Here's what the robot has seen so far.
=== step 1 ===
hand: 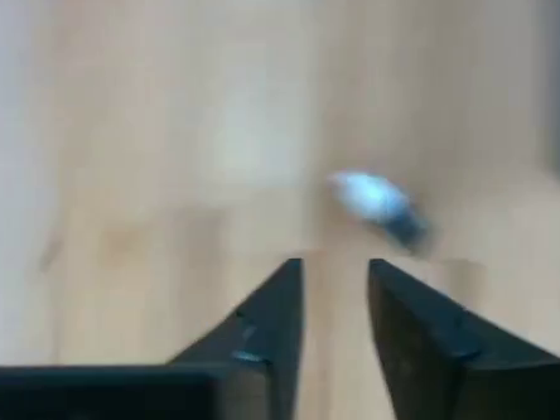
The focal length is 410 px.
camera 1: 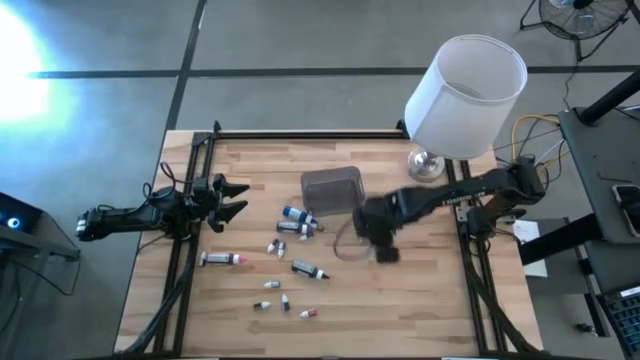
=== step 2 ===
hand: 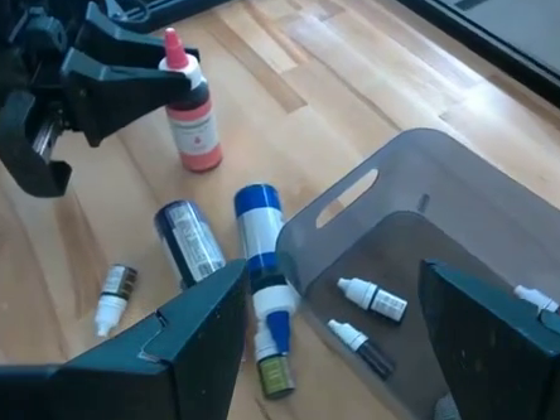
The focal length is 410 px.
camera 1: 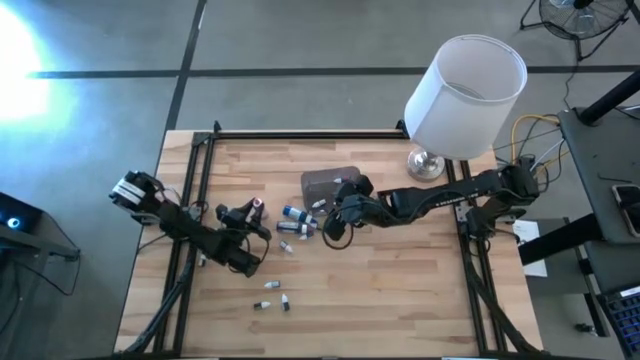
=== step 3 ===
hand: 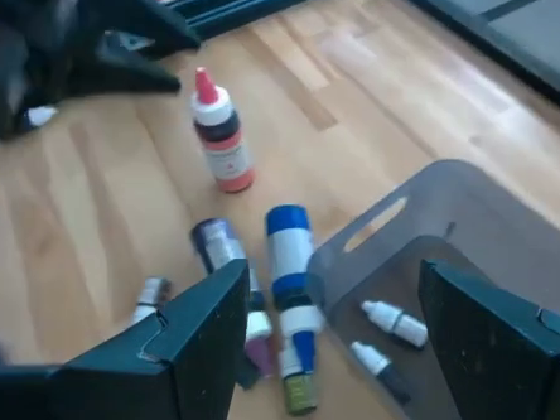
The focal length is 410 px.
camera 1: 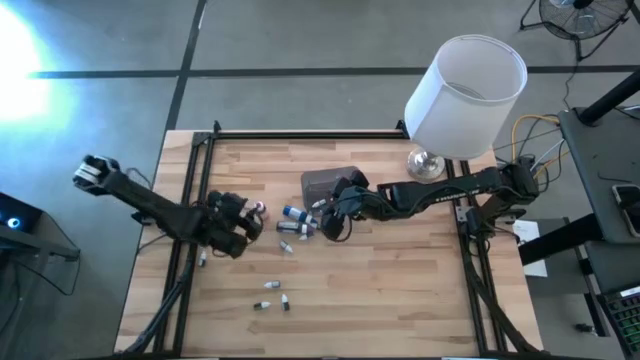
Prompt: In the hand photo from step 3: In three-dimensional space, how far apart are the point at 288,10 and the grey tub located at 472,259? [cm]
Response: 38.1

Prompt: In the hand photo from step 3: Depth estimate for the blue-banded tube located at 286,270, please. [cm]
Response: 28.8

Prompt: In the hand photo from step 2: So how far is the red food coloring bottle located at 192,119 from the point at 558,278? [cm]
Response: 28.8

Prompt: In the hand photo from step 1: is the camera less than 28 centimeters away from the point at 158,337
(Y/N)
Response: Y

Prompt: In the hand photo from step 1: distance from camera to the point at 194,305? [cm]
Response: 21.5

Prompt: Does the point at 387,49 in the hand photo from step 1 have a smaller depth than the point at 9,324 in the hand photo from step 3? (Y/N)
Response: Y

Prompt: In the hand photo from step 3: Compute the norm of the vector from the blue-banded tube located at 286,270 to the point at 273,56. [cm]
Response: 28.5

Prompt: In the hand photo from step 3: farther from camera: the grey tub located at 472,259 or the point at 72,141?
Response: point at 72,141

